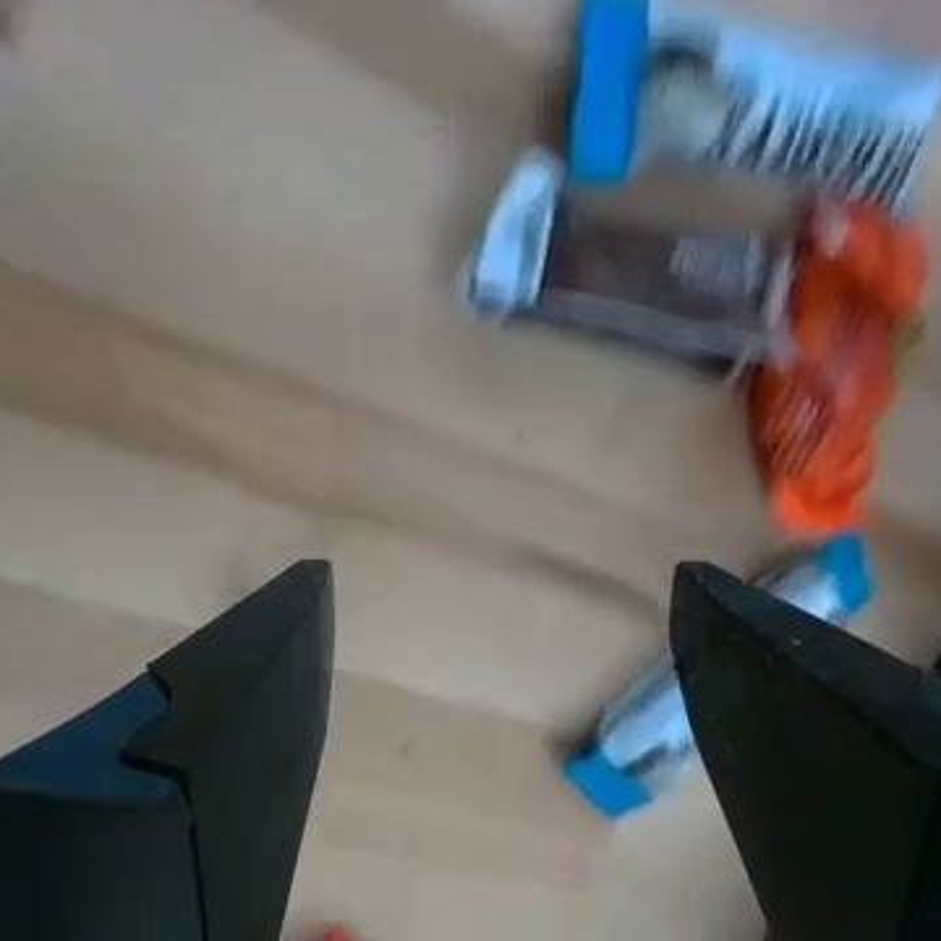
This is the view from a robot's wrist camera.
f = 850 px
The separation between the fingertips and the orange-wrapped candy measures 11.0 cm.
